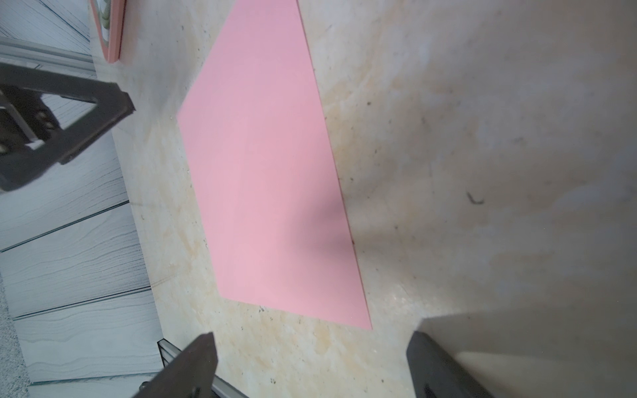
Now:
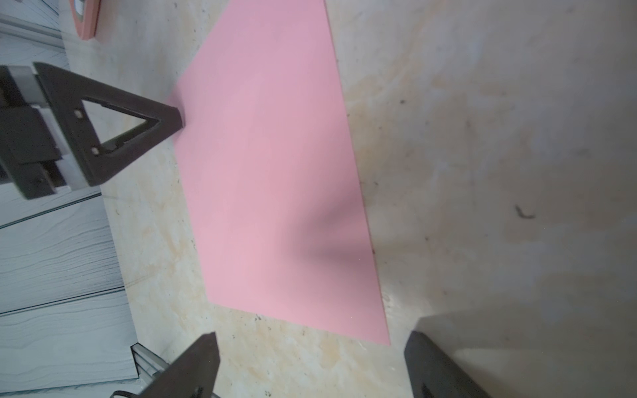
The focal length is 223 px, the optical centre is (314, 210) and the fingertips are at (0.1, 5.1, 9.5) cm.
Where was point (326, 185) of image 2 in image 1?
[311, 183]
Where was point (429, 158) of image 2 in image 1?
[394, 153]
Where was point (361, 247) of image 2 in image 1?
[343, 239]
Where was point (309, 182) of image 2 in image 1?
[297, 181]
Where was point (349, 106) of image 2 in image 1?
[326, 110]
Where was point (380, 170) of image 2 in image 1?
[354, 167]
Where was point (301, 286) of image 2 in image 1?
[296, 278]
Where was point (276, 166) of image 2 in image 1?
[270, 168]
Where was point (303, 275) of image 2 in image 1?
[297, 267]
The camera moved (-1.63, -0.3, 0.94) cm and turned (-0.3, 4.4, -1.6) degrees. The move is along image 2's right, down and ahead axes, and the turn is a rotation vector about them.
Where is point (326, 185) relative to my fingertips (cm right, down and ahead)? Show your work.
Match in image 1: (311, 183)
Lens distortion: small
Corrected for the turn = (311, 183) rotated by (0.3, -4.4, 1.6) degrees = (295, 181)
Disparity in x = 295 − 326 = -31 px
Pixels from centre = 295 − 314 = -19 px
Depth = (focal length × move right − pixels from centre × move ahead) / disparity = (223 × (-1.63) − (-19) × 0.94) / (-31) = (-363.49 − (-17.86)) / (-31) = -345.63 / (-31) = 11.1 cm
Right of the camera = (x − centre x) × depth / focal length = (326 − 314) × 11.1 / 223 = 0.6 cm
Down from the camera = (y − centre y) × depth / focal length = (185 − 210) × 11.1 / 223 = -1.2 cm
Offset = (right, down, depth) − fingertips = (0.6, -1.2, 11.1) − (0.1, 5.1, 9.5) = (0.5, -6.3, 1.6) cm
Between the fingers? no
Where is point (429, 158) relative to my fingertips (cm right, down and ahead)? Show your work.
Match in image 1: (394, 153)
Lens distortion: small
Corrected for the turn = (394, 153) rotated by (0.3, -4.4, 1.6) degrees = (377, 155)
Disparity in x = 377 − 429 = -52 px
Pixels from centre = 377 − 314 = 63 px
Depth = (focal length × move right − pixels from centre × move ahead) / disparity = (223 × (-1.63) − 63 × 0.94) / (-52) = (-363.49 − 59.22) / (-52) = -422.71 / (-52) = 8.1 cm
Right of the camera = (x − centre x) × depth / focal length = (429 − 314) × 8.1 / 223 = 4.2 cm
Down from the camera = (y − centre y) × depth / focal length = (158 − 210) × 8.1 / 223 = -1.9 cm
Offset = (right, down, depth) − fingertips = (4.2, -1.9, 8.1) − (0.1, 5.1, 9.5) = (4.1, -7.0, -1.4) cm
Between the fingers? no
